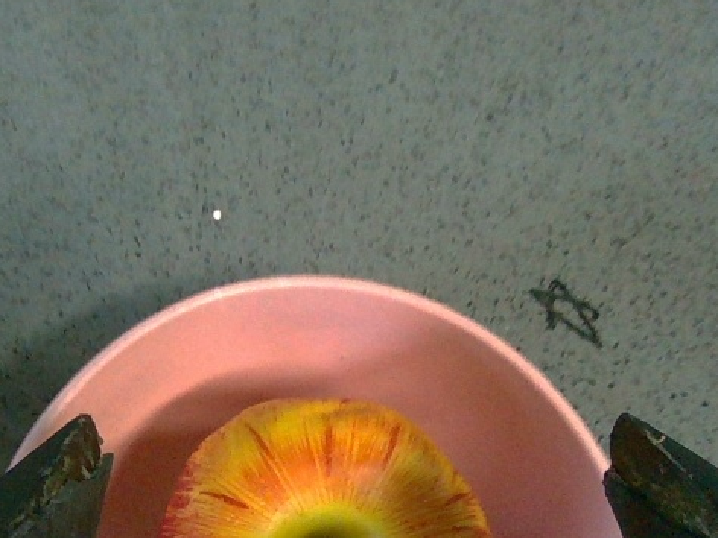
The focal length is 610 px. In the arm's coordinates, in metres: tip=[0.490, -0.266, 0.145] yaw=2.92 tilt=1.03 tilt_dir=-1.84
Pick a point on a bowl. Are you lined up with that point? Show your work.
Bowl: at (241, 344)
Where the gripper would land if lowered straight down: (328, 448)
Gap right in the image ~ -0.017 m
Gap up in the image ~ 0.033 m
Image right, in the arm's axes = (cos(yaw), sin(yaw)) = (cos(2.92), sin(2.92)) = (-0.976, 0.220)
Image up, in the arm's axes = (-sin(yaw), cos(yaw)) = (-0.220, -0.976)
Move = gap right * image right + gap up * image up = -0.017 * (-0.976, 0.220) + 0.033 * (-0.220, -0.976) = (0.009, -0.036) m
New position = tip + move = (0.490, -0.266) + (0.009, -0.036) = (0.499, -0.302) m
Distance to move = sqrt(0.009**2 + (-0.036)**2) = 0.037 m
Lined up (within 0.02 m)? 0.037 >= 0.02, so no
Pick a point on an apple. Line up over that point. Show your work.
Apple: at (323, 531)
Where the gripper would land if lowered straight down: (328, 448)
Gap right in the image ~ -0.001 m
Gap up in the image ~ -0.015 m
Image right, in the arm's axes = (cos(yaw), sin(yaw)) = (cos(2.92), sin(2.92)) = (-0.976, 0.220)
Image up, in the arm's axes = (-sin(yaw), cos(yaw)) = (-0.220, -0.976)
Move = gap right * image right + gap up * image up = -0.001 * (-0.976, 0.220) + (-0.015) * (-0.220, -0.976) = (0.004, 0.014) m
New position = tip + move = (0.490, -0.266) + (0.004, 0.014) = (0.494, -0.252) m
Distance to move = sqrt(0.004**2 + 0.014**2) = 0.015 m
Lined up to begin with (within 0.02 m)? 0.015 < 0.02, so yes
